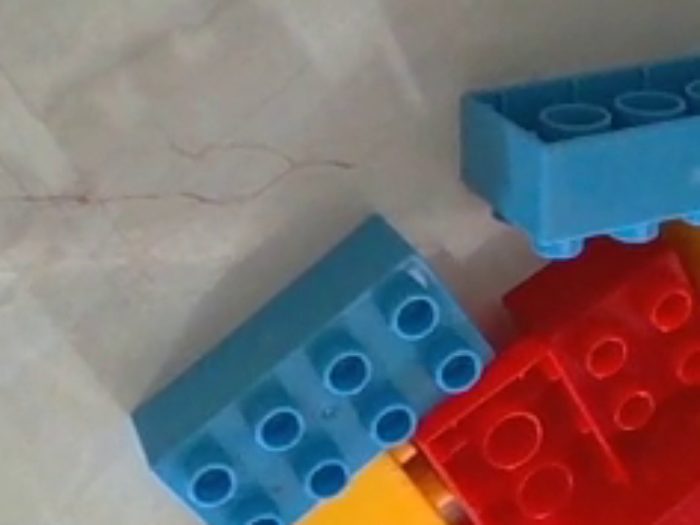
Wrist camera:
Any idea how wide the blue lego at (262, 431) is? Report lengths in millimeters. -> Approximately 35 mm.
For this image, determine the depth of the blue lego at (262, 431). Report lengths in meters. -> The camera is 0.211 m from the blue lego at (262, 431).
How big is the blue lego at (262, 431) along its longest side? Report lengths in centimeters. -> 6.1 cm end to end.
